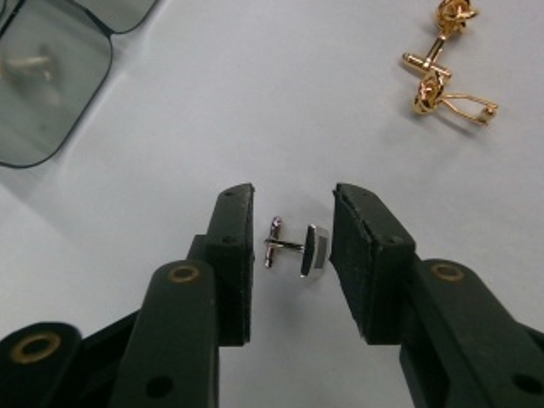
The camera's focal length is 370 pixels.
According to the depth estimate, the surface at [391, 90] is 128 mm from the camera.
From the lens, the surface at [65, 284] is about 141 mm away.
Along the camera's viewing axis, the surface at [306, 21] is 137 mm out.
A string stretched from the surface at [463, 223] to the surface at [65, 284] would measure 145 mm.
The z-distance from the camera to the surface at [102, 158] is 144 mm.
